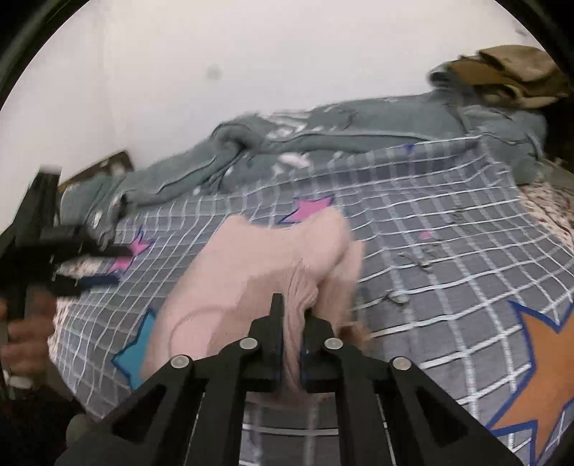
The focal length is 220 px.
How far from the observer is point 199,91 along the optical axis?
0.756 meters

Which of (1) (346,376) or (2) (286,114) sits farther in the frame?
(2) (286,114)

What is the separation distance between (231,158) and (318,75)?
51.4 cm

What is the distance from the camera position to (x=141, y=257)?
0.428 meters

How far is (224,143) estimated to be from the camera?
519 millimetres

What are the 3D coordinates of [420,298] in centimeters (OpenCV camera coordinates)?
(12.1, 5.1, 17.8)

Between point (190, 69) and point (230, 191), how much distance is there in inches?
29.38

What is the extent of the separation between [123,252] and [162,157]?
3.473ft

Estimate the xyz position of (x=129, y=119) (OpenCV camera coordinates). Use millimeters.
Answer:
(-906, -697, 839)

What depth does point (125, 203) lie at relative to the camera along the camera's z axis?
557mm

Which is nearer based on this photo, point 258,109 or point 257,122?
point 257,122

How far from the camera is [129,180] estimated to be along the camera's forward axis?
0.657 metres

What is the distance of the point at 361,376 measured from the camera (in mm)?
60

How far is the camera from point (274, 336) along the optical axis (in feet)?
0.281

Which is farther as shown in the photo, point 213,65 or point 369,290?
point 213,65

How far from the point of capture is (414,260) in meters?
0.224

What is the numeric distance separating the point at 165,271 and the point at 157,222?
235 millimetres
